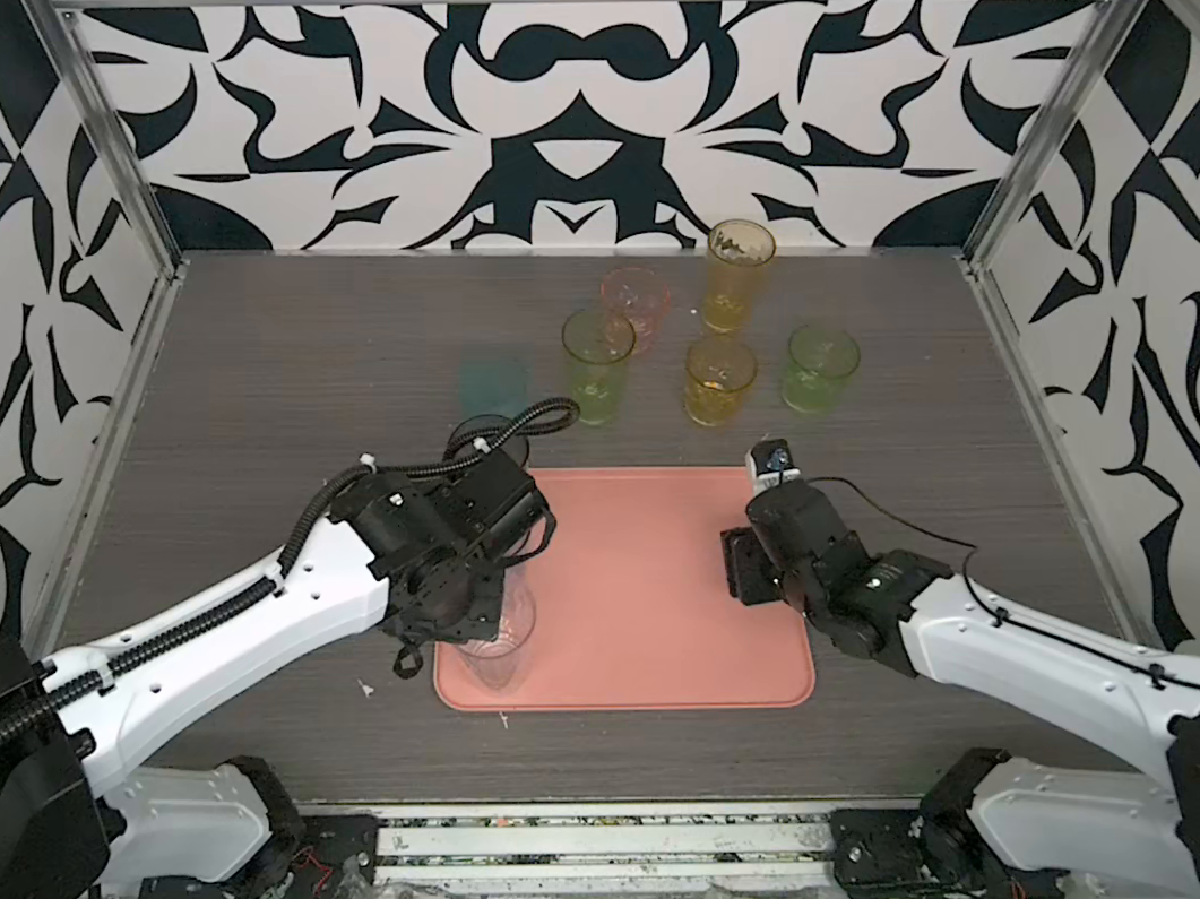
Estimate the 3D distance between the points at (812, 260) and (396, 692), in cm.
82.8
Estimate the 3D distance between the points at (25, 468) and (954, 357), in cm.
114.9
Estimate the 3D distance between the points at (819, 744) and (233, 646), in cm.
61.3
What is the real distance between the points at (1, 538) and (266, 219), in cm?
53.7
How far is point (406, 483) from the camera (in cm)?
58.4
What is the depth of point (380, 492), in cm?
55.4
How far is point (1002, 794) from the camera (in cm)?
63.1
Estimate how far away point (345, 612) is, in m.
0.510
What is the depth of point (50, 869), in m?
0.422
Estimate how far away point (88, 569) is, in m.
0.961
